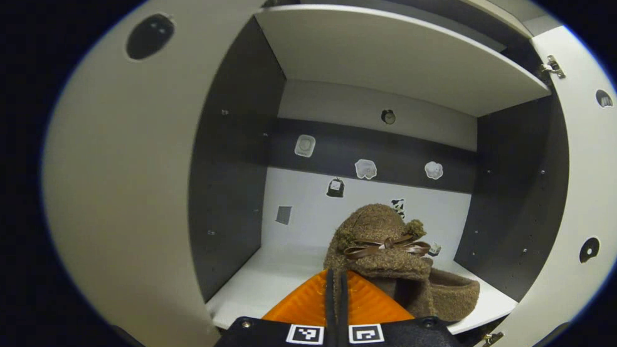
What's the depth to pixel (347, 177)? About 411 mm.
What's the depth to pixel (363, 36)? About 220 mm.
What's the depth to pixel (225, 78)? About 185 mm.
What's the depth to pixel (374, 248)? About 134 mm.
What's the depth to pixel (264, 64)? About 277 mm.
